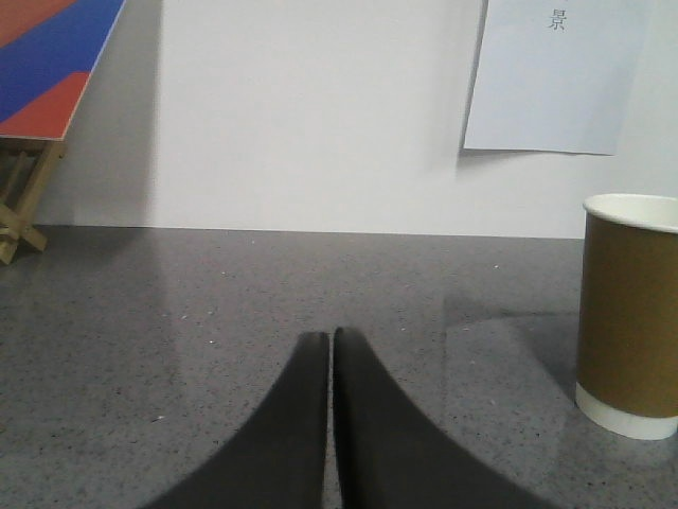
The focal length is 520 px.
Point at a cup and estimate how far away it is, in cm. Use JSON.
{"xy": [630, 314], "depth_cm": 29.6}
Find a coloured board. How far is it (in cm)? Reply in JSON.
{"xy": [32, 127], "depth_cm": 42.2}
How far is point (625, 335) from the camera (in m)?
0.30
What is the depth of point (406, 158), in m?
0.68
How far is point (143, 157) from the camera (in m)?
0.68
